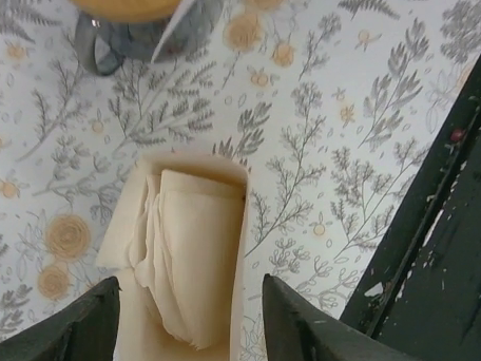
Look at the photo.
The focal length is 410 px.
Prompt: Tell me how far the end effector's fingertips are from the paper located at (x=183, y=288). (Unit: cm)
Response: 10.3 cm.

